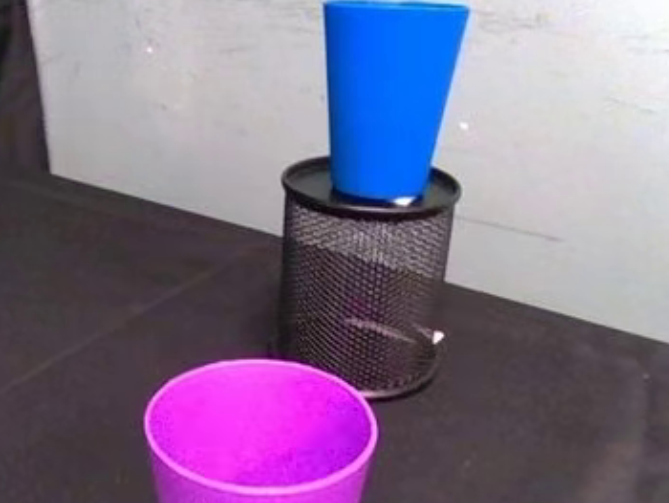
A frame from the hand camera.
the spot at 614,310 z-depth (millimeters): 738
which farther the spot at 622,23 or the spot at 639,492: spot at 622,23
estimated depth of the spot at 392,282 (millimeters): 345
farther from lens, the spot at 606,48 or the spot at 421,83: spot at 606,48
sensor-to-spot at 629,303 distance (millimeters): 729
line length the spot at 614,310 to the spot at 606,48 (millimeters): 237
